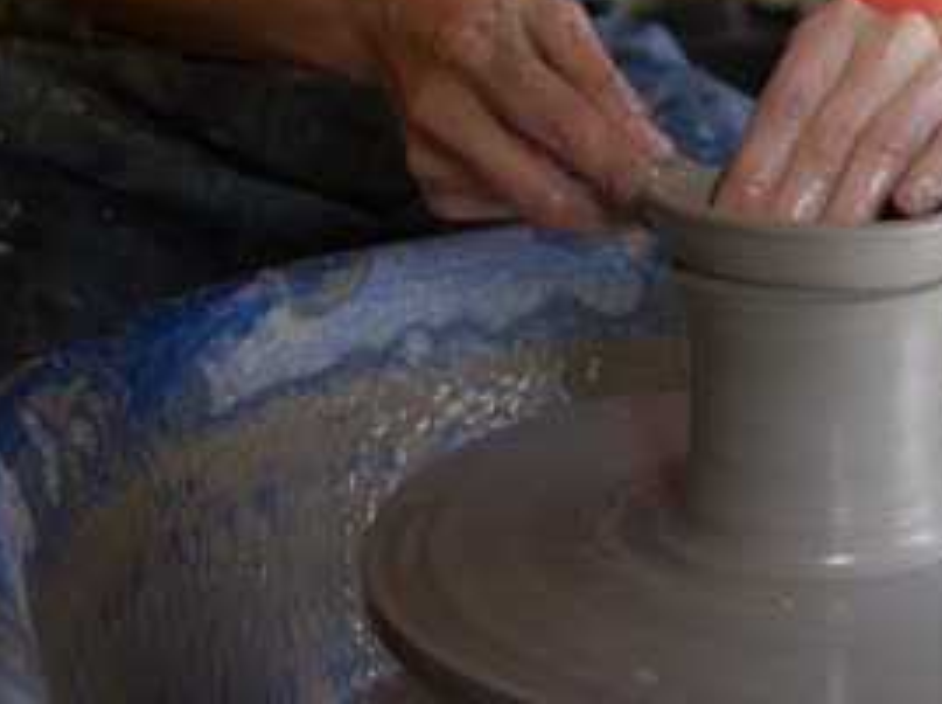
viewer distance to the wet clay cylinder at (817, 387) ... 38 in
